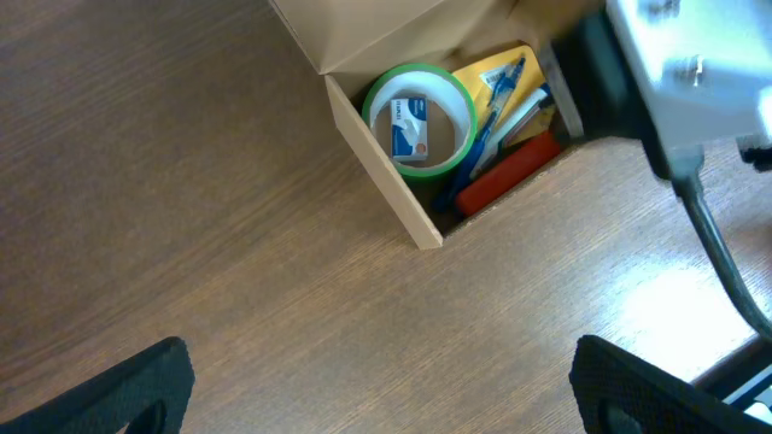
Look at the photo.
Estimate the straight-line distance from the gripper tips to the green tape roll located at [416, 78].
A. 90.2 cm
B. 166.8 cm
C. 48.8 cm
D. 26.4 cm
D
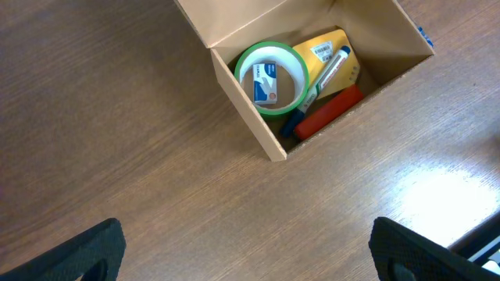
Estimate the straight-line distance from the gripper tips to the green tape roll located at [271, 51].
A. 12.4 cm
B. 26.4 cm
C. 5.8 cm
B
